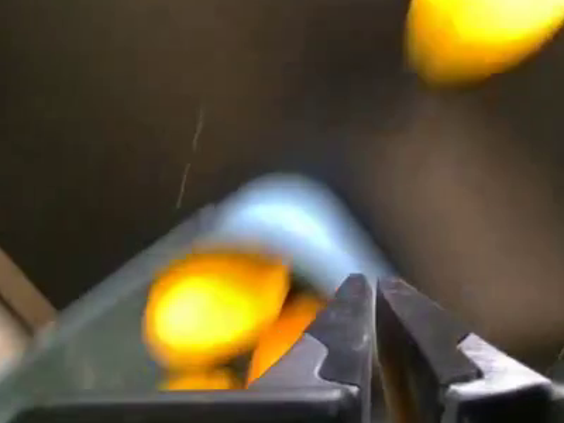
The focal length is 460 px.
1. What's the 3D distance the spot at pixel [41, 363] to the spot at pixel [51, 368]?
The spot at pixel [51, 368] lies at a distance from the spot at pixel [41, 363] of about 7 millimeters.
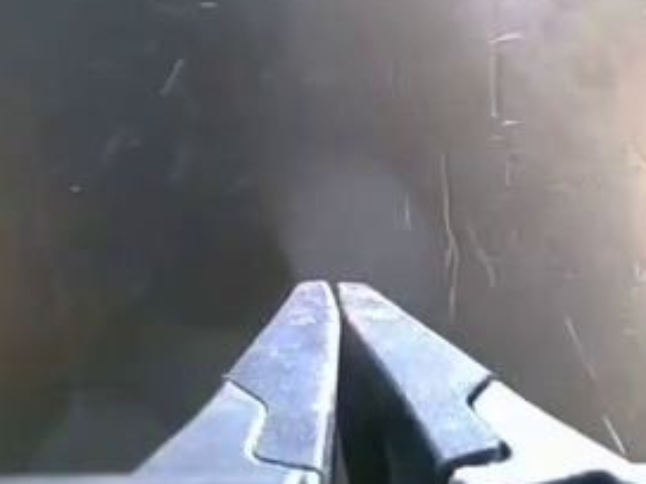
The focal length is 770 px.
2. What's the 3D distance the spot at pixel [1, 119] to the spot at pixel [383, 378]?
The spot at pixel [383, 378] lies at a distance from the spot at pixel [1, 119] of about 115 millimeters.
